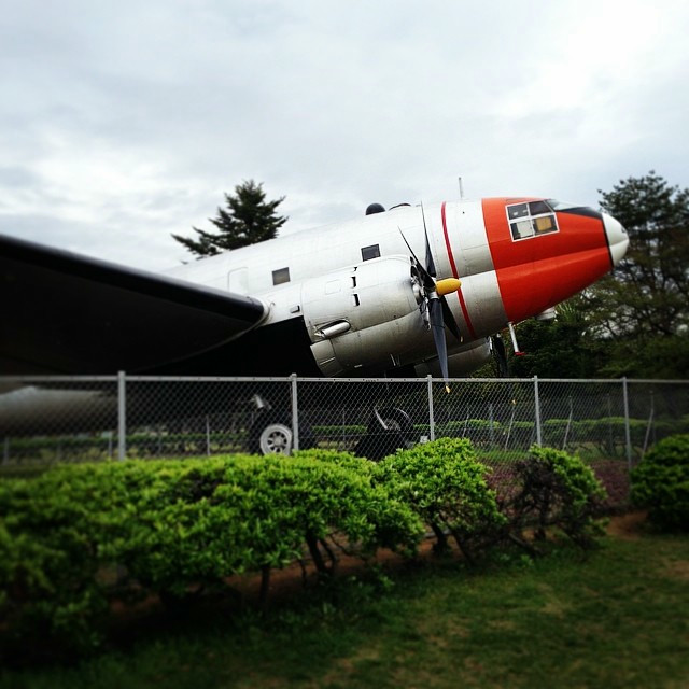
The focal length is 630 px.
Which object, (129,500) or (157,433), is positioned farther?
(157,433)

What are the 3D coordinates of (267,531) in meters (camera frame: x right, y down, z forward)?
(-0.61, 1.47, 4.94)

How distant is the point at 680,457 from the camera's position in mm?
7676

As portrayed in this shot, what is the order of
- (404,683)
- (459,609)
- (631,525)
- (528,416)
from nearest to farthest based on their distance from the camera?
(404,683), (459,609), (631,525), (528,416)

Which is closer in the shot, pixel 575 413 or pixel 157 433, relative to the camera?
pixel 157 433

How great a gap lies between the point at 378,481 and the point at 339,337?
14.8ft

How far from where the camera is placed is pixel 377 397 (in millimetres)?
9633

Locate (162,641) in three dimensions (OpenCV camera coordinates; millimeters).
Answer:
(-1332, 2165, 4582)

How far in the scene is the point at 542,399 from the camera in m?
9.14

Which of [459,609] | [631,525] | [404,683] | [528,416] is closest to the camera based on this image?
[404,683]

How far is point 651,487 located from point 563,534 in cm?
131

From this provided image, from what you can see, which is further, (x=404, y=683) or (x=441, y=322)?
(x=441, y=322)

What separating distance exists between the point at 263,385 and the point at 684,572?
5.64 m

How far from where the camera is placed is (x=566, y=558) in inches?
263

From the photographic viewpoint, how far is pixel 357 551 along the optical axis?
592 cm

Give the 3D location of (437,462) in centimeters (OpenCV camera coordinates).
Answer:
(98, 124, 661)

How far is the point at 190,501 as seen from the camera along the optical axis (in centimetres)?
493

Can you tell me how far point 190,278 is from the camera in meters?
12.9

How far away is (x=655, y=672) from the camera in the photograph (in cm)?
407

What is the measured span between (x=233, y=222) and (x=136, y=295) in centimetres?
4084

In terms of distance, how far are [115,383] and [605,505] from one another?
6.48 metres

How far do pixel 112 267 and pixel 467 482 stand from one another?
5.09 meters

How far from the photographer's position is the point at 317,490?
5332 millimetres
